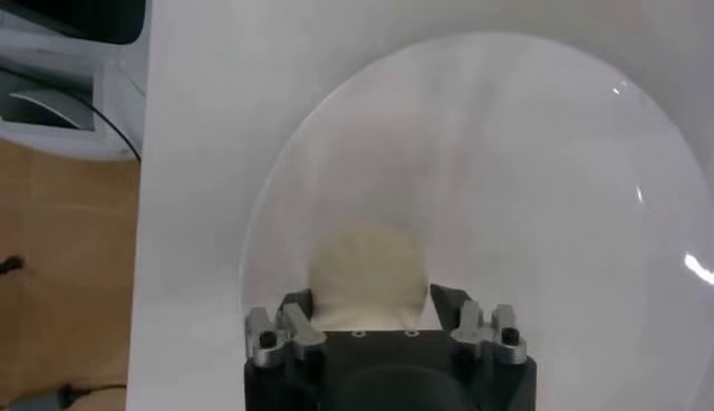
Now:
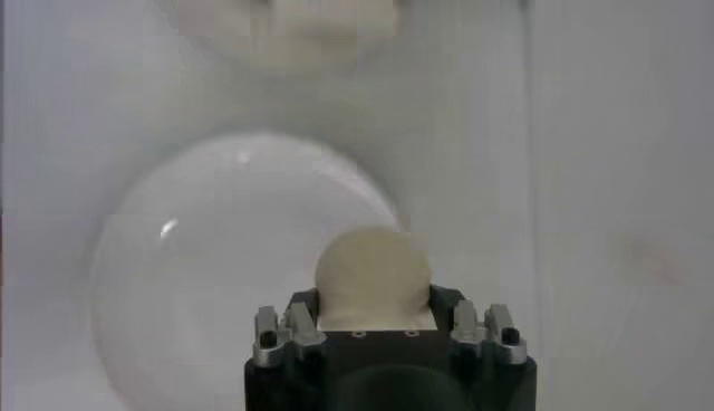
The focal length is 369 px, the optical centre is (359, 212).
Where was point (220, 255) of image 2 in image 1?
[419, 232]
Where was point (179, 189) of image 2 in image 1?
[377, 122]
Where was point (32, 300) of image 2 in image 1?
[168, 261]
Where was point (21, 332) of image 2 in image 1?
[153, 301]
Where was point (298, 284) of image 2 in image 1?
[524, 293]
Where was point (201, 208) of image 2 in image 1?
[403, 156]
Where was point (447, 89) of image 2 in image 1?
out of view
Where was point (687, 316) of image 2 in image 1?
out of view
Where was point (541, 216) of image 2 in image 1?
out of view
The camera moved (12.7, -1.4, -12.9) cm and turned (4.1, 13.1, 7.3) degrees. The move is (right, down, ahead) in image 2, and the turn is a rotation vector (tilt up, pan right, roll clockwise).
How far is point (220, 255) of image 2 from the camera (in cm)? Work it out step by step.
Match in image 1: (419, 232)
Lens distortion: small
With the camera's turn undone = (419, 232) rotated by (-4.1, -13.1, -7.3) degrees = (338, 256)
Disparity in x = 338 − 220 = 118 px
Pixels from centre = 338 − 359 = -21 px
Depth = (focal length × move right − pixels from centre × move ahead) ÷ disparity = (369 × 12.7 − (-21) × (-12.9)) ÷ 118 = (4686.3 − 270.9) ÷ 118 = 4415.4 ÷ 118 = 37.4 cm
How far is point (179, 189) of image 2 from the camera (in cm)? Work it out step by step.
Match in image 1: (377, 122)
Lens distortion: small
With the camera's turn undone = (377, 122) rotated by (-4.1, -13.1, -7.3) degrees = (282, 152)
Disparity in x = 282 − 179 = 103 px
Pixels from centre = 282 − 359 = -77 px
Depth = (focal length × move right − pixels from centre × move ahead) ÷ disparity = (369 × 12.7 − (-77) × (-12.9)) ÷ 103 = (4686.3 − 993.3) ÷ 103 = 3693 ÷ 103 = 35.9 cm
